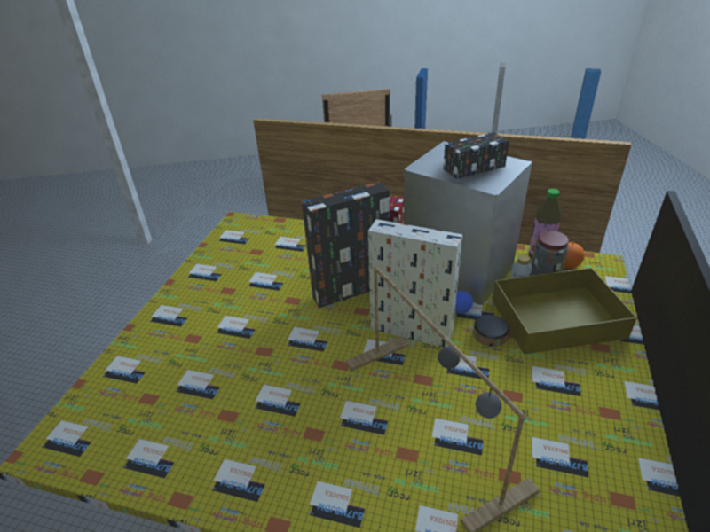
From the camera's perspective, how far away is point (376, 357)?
4.045 ft

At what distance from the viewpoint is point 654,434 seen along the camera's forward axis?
1046 mm

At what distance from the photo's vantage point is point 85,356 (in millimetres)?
2606

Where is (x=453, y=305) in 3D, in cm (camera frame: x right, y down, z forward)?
(23.3, 9.3, 121.6)

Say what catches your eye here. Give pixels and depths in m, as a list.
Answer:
- box (417, 277): 1.169 m
- jar (549, 253): 1.371 m
- ball (448, 358): 0.914 m

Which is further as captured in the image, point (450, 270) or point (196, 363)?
point (196, 363)

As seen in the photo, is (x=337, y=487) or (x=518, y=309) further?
(x=518, y=309)

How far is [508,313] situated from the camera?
50.96 inches

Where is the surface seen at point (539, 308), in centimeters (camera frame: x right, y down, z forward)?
(48.6, 11.1, 136.2)

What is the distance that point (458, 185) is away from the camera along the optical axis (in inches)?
48.59

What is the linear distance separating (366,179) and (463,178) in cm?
76.1

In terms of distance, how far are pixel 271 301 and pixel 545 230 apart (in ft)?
2.62

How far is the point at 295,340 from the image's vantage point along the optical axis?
1304 millimetres

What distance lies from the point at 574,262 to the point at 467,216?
1.345ft

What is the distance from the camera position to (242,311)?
1.40m

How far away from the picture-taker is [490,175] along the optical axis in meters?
1.27

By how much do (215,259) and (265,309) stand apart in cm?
31.2

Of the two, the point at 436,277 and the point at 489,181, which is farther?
the point at 489,181
